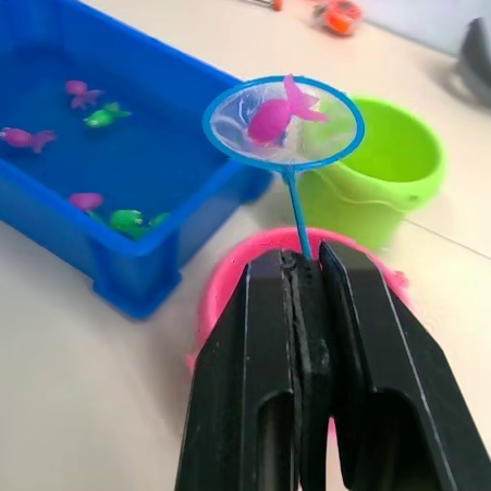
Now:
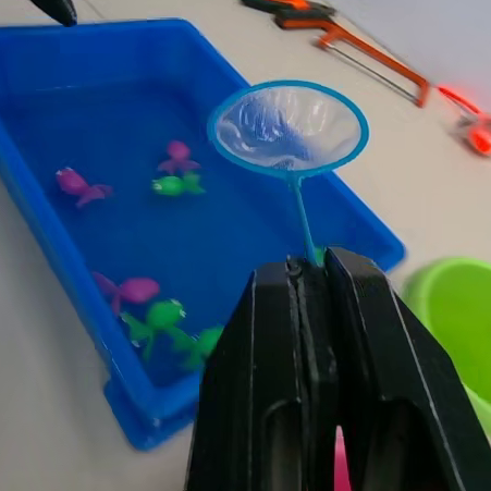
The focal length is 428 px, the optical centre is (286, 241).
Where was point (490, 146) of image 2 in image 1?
[347, 25]
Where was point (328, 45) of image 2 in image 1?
out of view
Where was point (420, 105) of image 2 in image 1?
[278, 8]
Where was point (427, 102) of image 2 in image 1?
[283, 5]
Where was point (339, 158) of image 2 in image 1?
moved
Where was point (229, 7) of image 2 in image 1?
out of view
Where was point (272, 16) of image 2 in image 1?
out of view
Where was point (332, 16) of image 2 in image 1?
out of view
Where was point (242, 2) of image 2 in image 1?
out of view
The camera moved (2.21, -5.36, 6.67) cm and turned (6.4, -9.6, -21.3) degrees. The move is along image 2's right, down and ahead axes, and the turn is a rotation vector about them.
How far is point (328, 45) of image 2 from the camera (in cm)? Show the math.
Match in image 1: out of view, so can't triangulate
Estimated depth ≈ 61.6 cm
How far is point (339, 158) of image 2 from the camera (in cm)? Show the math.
Match in image 1: it moved, so can't triangulate
Estimated depth ≈ 19.7 cm
